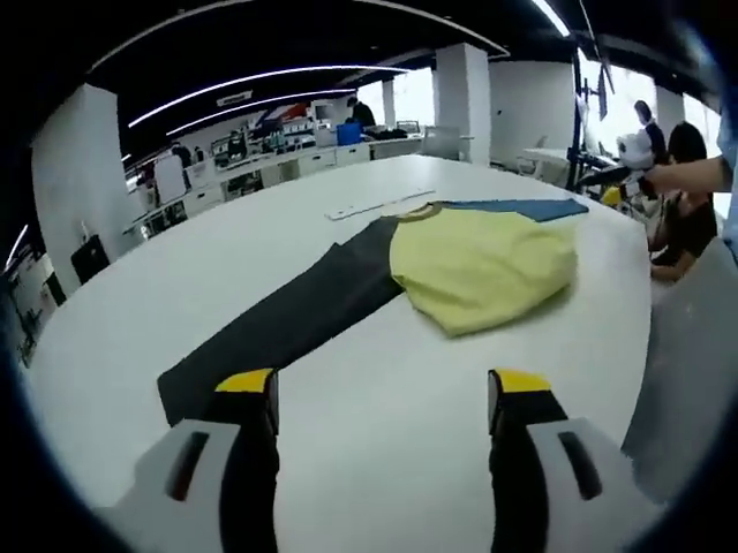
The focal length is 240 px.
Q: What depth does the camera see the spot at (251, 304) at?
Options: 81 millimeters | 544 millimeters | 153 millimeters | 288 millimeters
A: 288 millimeters
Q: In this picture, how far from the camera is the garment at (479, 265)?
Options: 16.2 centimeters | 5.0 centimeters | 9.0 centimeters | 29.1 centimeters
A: 29.1 centimeters
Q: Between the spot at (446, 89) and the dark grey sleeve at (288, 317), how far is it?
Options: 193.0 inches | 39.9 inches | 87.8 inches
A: 193.0 inches
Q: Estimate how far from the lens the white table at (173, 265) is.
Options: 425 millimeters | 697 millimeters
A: 425 millimeters
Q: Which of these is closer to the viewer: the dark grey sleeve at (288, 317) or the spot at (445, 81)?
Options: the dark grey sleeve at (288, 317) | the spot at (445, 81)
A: the dark grey sleeve at (288, 317)
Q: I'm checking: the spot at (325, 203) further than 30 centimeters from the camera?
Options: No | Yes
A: Yes
